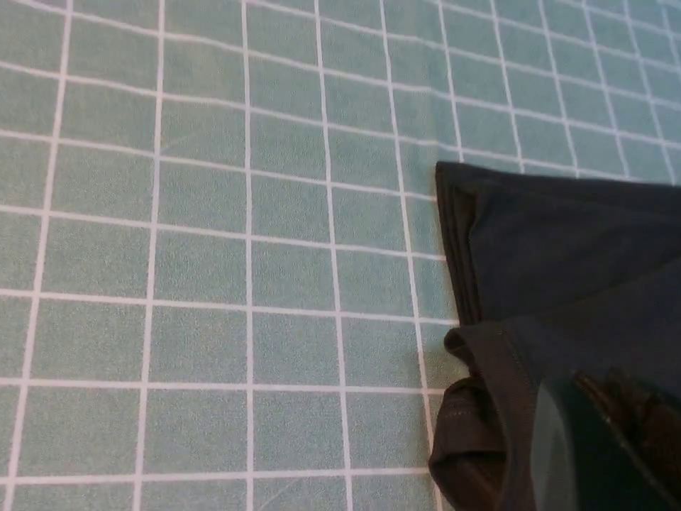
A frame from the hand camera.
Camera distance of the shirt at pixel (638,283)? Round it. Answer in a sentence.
The depth is 44 centimeters.
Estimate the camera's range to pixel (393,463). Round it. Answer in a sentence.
The depth is 32 centimeters.
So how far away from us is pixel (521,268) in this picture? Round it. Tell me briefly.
Somewhere near 40 centimeters.
